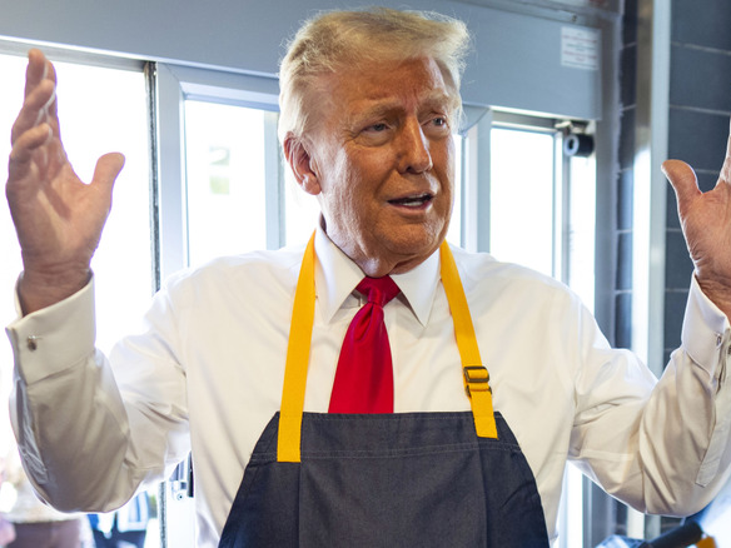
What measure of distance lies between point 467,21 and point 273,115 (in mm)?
540

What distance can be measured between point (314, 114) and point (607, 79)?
1244 mm

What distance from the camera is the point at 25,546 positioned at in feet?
5.81

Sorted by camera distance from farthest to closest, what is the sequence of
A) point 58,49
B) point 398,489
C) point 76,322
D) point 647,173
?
1. point 647,173
2. point 58,49
3. point 398,489
4. point 76,322

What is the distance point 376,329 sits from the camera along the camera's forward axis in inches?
52.9

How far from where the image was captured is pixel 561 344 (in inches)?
54.2

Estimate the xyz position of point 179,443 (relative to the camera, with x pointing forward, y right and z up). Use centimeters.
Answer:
(134, -30, -27)

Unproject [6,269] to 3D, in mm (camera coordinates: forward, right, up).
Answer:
(1766, -750, 9)

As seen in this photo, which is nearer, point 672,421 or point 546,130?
point 672,421

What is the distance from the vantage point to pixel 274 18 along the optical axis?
189 cm

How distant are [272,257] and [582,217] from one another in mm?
1172

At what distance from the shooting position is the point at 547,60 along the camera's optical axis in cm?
221

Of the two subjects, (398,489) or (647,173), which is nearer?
(398,489)

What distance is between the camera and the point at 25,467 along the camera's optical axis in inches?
42.7

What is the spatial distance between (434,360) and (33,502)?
97 cm

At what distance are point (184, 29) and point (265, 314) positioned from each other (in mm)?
743

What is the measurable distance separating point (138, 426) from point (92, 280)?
29 cm

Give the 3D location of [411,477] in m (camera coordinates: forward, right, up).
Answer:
(1.23, 0.07, -0.30)

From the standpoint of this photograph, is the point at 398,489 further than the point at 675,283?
No

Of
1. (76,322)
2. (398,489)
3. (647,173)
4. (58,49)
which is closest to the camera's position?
(76,322)

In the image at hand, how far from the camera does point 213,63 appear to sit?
182cm

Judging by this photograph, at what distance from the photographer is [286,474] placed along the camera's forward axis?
123cm

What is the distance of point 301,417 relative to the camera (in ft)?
4.16
